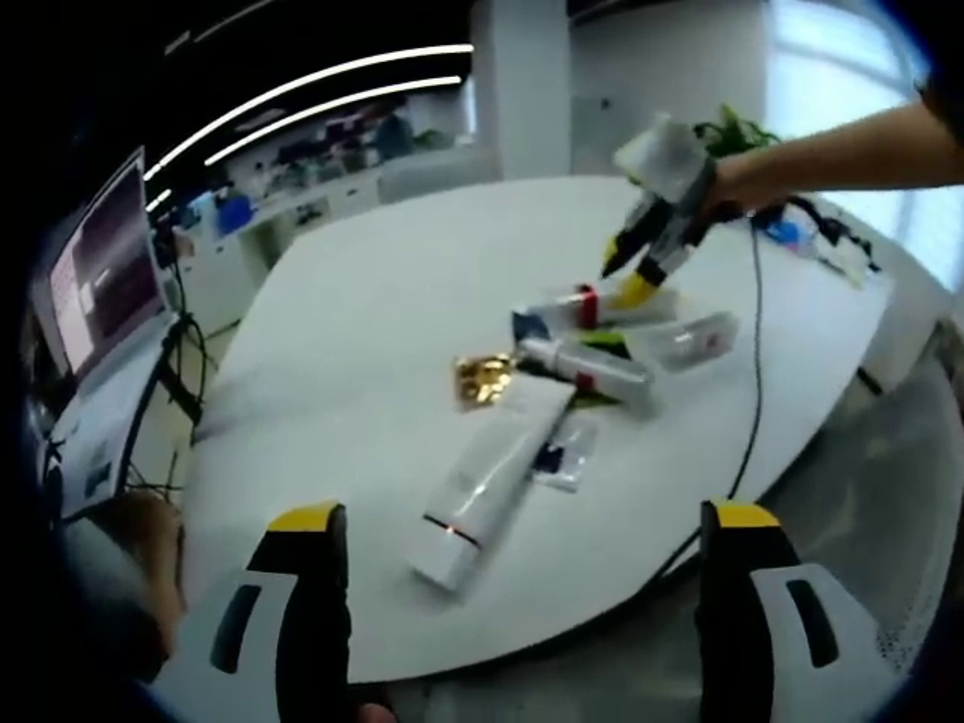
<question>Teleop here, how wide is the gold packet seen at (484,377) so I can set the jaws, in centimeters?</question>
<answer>5.3 cm</answer>
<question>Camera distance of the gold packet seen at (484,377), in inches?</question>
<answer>12.0 in</answer>
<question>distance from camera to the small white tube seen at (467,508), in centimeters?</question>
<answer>18.4 cm</answer>
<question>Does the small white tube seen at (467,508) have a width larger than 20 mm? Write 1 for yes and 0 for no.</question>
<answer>1</answer>
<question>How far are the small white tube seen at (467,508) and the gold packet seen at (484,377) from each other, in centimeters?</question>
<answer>14.3 cm</answer>
